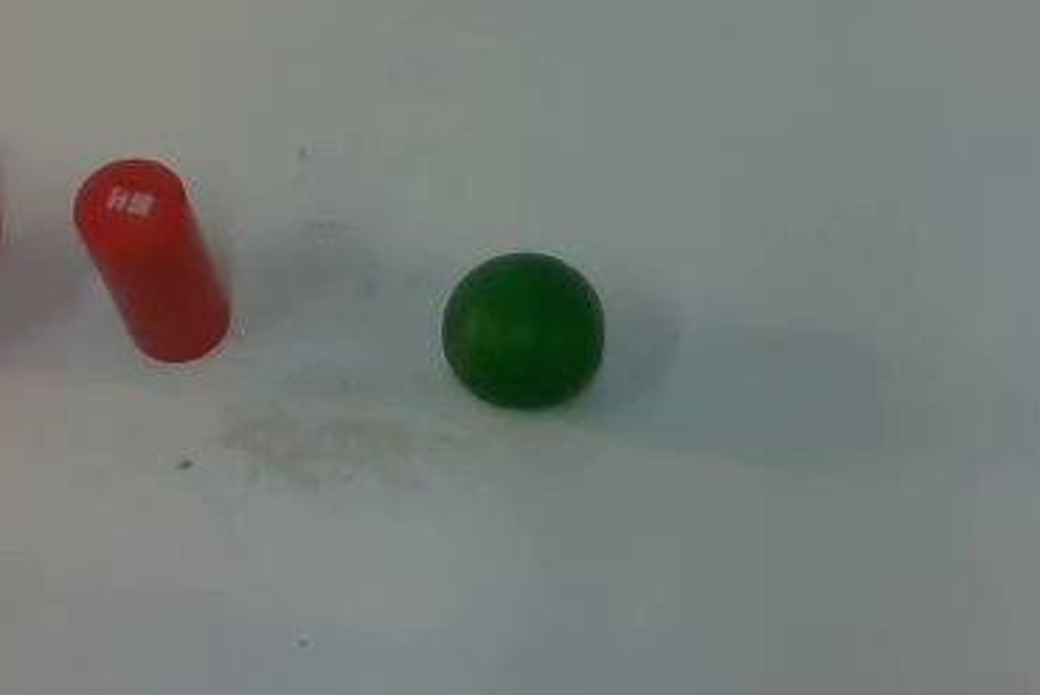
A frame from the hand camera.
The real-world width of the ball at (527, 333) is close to 4.3 centimetres.
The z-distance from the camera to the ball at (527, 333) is 45.5 centimetres.
